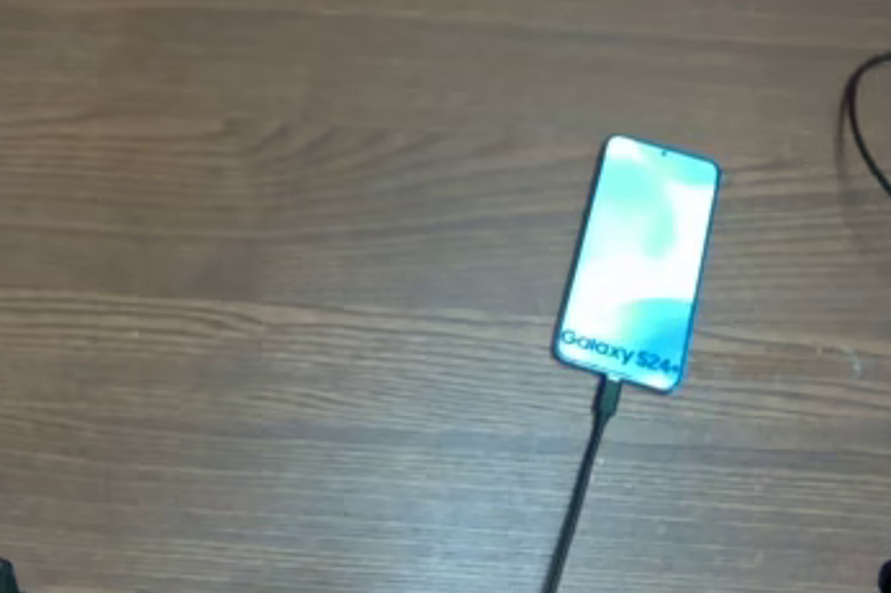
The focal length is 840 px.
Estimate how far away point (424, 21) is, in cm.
56.6
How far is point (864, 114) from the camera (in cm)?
56.4
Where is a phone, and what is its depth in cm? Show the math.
Location: (645, 232)
Edges: (579, 248), (699, 278)
Size in the image = sqrt((699 - 579)**2 + (278 - 248)**2) = 124 px
Physical size ~ 7.4 cm
Depth = focal length * physical size / size in the image = 840 * 7.4 / 124 = 50.1 cm
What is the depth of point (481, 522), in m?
0.45
